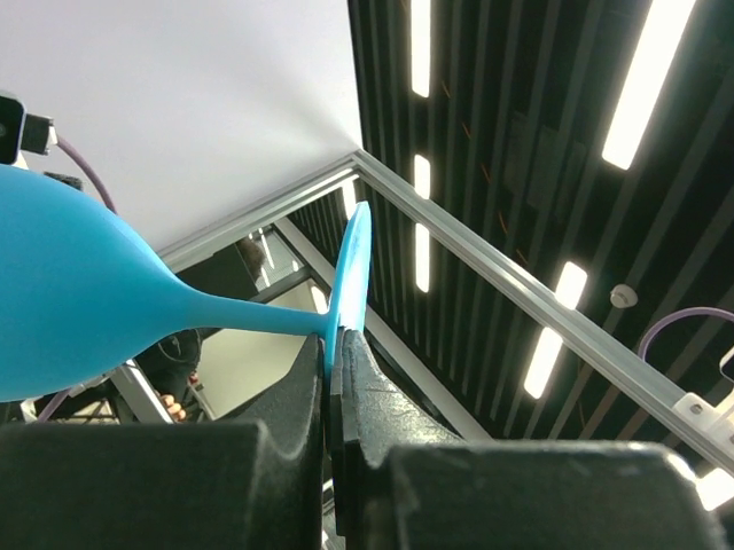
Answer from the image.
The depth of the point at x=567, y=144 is 197.1 centimetres.
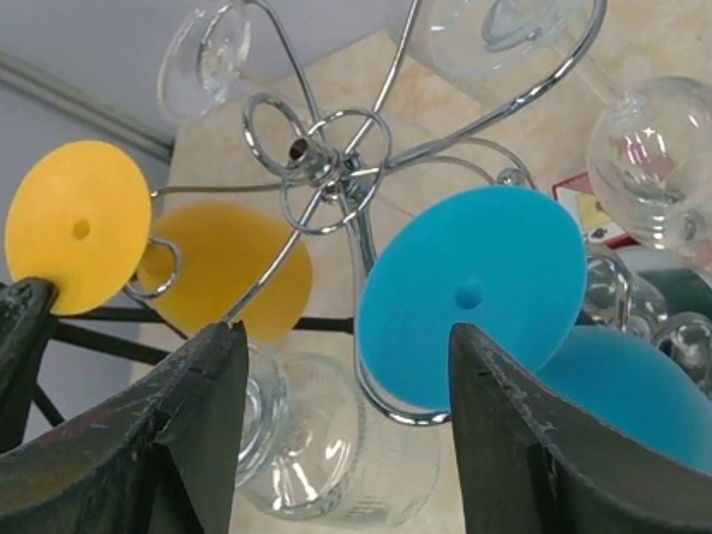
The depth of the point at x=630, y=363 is 27.4 centimetres.
